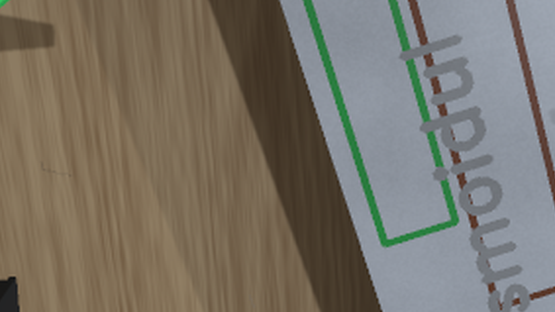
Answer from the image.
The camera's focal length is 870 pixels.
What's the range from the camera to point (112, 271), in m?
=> 0.229
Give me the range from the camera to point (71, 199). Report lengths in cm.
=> 22.1
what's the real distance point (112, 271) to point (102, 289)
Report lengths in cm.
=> 0.6
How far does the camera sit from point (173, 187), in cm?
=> 22.0
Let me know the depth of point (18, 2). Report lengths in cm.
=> 20.2
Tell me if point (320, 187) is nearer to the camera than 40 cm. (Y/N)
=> Y
